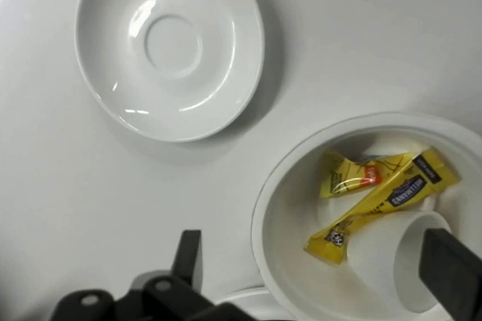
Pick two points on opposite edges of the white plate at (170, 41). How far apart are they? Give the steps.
Actual size ≈ 11.9 cm
Opposite edges: (80, 65), (261, 65)
Size in pixels = 261 − 80 = 181 px
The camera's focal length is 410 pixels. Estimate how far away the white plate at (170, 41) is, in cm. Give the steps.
Distance from the camera = focal length × actual size ÷ size in pixels = 410 × 11.9 ÷ 181 = 27.0 cm
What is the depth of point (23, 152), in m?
0.318
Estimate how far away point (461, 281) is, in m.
0.132
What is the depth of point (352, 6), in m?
0.244
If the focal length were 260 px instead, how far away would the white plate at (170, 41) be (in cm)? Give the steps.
Distance from the camera = focal length × actual size ÷ size in pixels = 260 × 11.9 ÷ 181 = 17.1 cm
